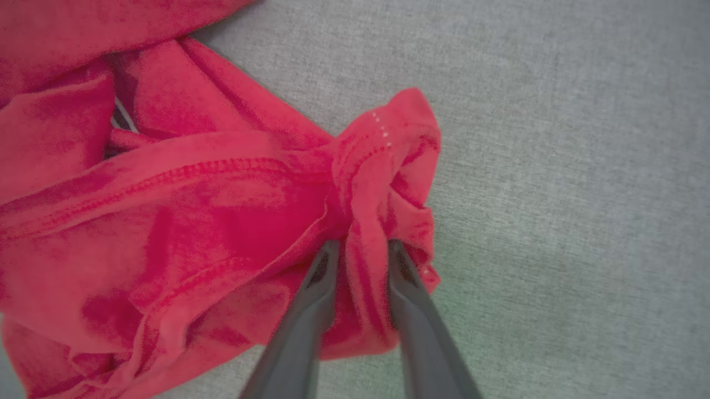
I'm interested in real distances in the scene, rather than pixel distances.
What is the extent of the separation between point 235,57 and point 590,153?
17.5 centimetres

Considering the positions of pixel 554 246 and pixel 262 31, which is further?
pixel 262 31

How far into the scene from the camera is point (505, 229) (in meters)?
0.122

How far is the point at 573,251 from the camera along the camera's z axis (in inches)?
4.67

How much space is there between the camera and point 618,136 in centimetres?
12.2

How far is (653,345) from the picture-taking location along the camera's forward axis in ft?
0.360

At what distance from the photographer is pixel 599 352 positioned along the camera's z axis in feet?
0.372

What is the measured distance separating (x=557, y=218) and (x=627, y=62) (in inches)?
3.38

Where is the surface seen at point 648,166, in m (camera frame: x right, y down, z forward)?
(0.134, -0.014, 0.120)

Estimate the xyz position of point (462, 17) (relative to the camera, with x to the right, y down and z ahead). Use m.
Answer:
(0.054, -0.089, 0.134)

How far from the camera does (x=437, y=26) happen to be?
134 millimetres

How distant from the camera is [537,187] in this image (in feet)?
0.401

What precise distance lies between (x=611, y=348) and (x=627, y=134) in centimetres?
9.5

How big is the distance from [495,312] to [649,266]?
0.228 ft

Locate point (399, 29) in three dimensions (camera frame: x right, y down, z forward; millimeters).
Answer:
(23, -83, 135)

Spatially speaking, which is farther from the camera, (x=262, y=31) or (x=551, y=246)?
(x=262, y=31)

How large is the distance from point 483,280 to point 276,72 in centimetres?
13.8

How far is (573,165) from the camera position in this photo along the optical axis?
0.400ft

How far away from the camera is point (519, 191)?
12.2 centimetres

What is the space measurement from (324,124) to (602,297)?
0.145 meters
